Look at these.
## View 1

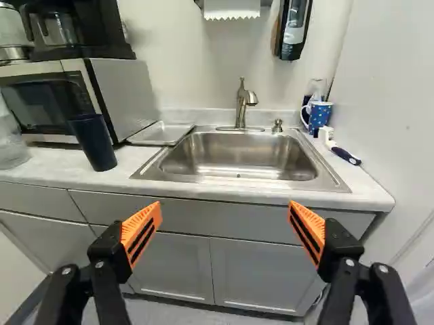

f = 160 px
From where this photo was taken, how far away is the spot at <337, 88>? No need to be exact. About 66 centimeters.
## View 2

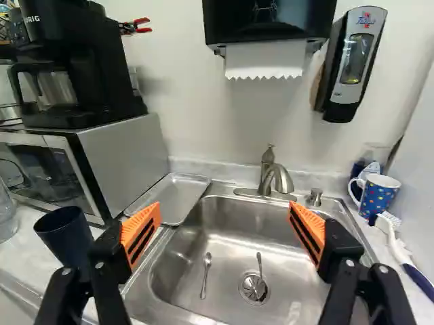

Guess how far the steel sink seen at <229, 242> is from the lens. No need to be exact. About 67 centimeters.
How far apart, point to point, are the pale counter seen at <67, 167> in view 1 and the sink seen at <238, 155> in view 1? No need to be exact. About 66 centimeters.
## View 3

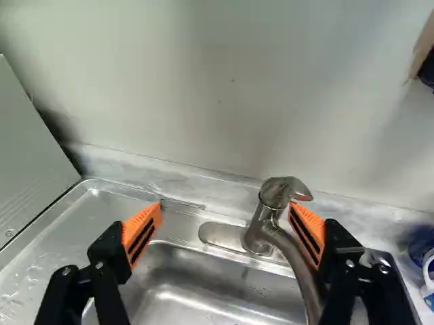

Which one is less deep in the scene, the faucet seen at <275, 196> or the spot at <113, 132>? The faucet seen at <275, 196>.
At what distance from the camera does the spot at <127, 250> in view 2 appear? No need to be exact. About 12 centimeters.
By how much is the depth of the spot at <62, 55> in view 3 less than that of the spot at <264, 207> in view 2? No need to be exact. 32 centimeters.
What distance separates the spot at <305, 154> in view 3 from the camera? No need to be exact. About 31 centimeters.
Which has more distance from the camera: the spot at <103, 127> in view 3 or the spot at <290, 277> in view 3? The spot at <103, 127> in view 3.
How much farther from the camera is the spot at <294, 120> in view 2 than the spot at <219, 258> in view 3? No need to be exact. 27 centimeters.
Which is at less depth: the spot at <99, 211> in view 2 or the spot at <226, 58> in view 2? The spot at <226, 58> in view 2.
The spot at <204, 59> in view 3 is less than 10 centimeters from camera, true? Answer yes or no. No.
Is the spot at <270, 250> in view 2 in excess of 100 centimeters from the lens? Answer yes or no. No.
